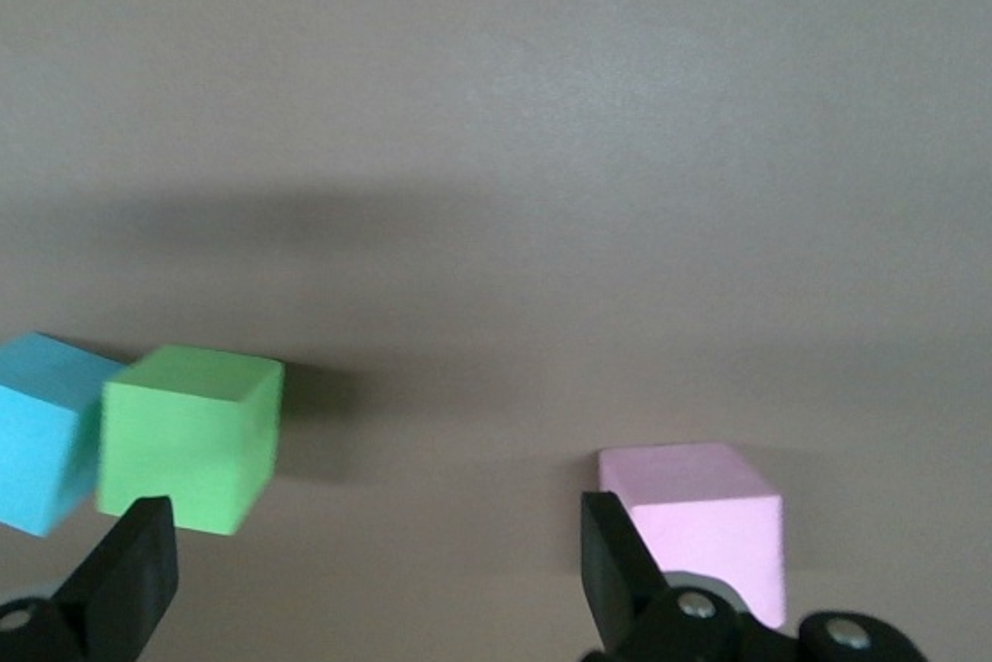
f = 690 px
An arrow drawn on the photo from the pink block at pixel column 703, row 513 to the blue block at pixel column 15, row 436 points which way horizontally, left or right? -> Left
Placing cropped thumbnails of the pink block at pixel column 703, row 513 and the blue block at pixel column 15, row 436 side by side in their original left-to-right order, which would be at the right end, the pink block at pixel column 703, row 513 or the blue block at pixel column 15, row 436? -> The pink block
